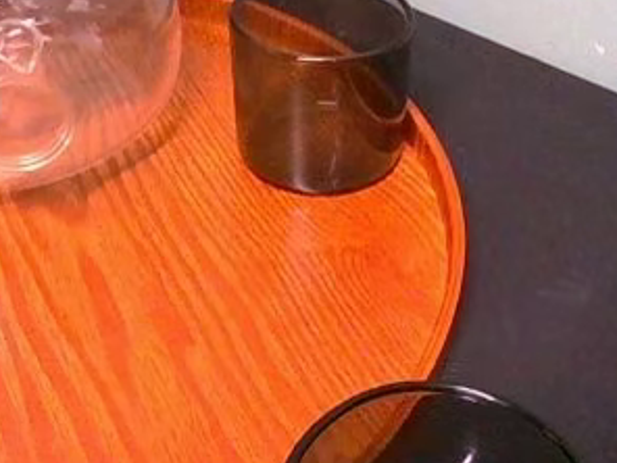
Give me the range from the camera to point (292, 286). Answer in cm. Tell me briefly.
Answer:
Close to 28 centimeters.
Range to point (169, 247) in cm? Tell me briefly.
Answer:
29 centimeters, roughly.
Is point (57, 434) at a shallower depth than point (9, 111)? (Y/N)
Answer:
Y
What's the 3D distance point (169, 247) to point (9, 111) in cm? Tell me briefly.
Answer:
It comes to 7 centimeters.
